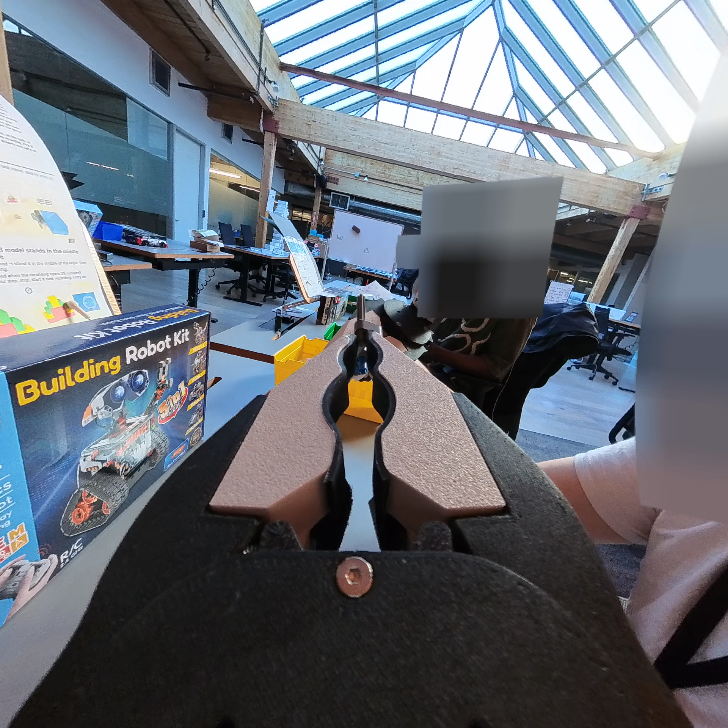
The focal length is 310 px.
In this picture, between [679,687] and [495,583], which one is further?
[679,687]

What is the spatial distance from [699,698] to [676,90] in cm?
750.9

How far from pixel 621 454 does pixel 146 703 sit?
1.524 feet

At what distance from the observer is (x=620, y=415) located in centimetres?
336.0

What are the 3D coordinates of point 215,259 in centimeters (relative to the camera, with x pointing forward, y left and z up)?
(303.3, 147.0, 103.4)

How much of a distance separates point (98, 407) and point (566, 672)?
0.380 meters

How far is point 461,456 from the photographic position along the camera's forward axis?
0.246 feet

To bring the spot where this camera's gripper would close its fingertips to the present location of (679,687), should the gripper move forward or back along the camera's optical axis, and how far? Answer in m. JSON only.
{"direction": "forward", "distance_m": 0.115}

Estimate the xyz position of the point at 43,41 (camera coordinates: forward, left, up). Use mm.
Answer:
(3279, 3446, 3458)

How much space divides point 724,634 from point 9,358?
612mm

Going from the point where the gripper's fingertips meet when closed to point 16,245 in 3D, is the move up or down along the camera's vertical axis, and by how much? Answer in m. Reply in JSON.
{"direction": "up", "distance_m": 0.112}

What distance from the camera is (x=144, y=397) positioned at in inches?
13.83

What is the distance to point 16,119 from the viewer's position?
352 millimetres

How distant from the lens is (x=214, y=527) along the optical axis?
61 mm

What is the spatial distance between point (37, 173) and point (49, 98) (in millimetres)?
5250

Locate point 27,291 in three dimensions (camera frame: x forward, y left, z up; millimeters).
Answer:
(336, 370, 80)

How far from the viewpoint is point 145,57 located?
441.3cm

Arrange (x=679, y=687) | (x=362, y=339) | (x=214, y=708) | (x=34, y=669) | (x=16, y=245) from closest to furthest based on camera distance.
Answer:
(x=214, y=708), (x=362, y=339), (x=34, y=669), (x=679, y=687), (x=16, y=245)

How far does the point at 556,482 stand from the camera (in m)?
0.404

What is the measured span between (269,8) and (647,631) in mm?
7513

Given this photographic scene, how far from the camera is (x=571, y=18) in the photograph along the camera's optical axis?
14.657ft

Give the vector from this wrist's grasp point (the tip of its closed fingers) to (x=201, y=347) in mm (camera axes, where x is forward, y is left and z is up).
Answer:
(295, 238, 9)

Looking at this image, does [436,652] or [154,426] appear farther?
[154,426]

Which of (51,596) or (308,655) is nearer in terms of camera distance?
(308,655)

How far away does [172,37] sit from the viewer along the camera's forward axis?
179.30 inches

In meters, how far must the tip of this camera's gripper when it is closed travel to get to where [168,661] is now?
0.127

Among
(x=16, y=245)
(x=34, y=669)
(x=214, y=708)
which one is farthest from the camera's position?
(x=16, y=245)
